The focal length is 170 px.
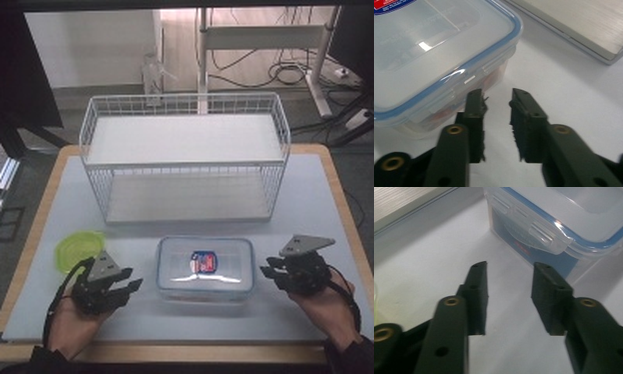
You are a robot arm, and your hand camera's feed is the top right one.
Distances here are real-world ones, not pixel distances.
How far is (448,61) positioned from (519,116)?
0.193ft

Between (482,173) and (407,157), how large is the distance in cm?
9.3

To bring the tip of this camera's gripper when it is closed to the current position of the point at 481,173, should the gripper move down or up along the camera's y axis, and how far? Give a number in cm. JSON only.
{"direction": "down", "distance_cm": 5.9}

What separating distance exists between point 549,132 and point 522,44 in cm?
15.6

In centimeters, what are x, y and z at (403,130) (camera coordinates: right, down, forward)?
(-8.5, 3.3, 14.4)

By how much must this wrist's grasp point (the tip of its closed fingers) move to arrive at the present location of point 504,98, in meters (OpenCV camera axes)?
(0.007, -0.001, 0.060)

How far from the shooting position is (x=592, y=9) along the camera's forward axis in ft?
0.748

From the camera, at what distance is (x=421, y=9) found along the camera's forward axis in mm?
125

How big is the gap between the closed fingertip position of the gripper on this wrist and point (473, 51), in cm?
3.9

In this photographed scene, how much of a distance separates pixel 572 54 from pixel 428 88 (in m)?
0.175

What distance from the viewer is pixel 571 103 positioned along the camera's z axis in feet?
0.584

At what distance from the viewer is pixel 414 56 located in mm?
106

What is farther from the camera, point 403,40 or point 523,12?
point 523,12

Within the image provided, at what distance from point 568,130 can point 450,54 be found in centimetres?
8.3

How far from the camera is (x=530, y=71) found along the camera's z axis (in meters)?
0.191

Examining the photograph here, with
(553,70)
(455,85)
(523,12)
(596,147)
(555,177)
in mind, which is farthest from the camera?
(523,12)

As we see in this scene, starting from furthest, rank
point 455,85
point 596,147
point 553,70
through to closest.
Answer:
point 553,70
point 596,147
point 455,85

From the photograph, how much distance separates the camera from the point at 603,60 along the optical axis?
0.203 metres

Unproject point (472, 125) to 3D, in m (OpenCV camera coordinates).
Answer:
(-0.012, 0.014, 0.076)

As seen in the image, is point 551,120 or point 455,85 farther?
point 551,120

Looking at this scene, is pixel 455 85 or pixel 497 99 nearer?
pixel 455 85

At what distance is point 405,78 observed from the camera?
0.098 meters

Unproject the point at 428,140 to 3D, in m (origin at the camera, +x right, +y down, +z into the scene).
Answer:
(-0.062, 0.042, 0.145)

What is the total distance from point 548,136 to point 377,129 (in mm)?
150

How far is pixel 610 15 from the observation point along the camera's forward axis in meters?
0.225

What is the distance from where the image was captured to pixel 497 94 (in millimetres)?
173

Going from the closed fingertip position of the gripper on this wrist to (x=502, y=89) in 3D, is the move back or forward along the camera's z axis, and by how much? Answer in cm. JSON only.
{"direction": "forward", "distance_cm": 6.4}
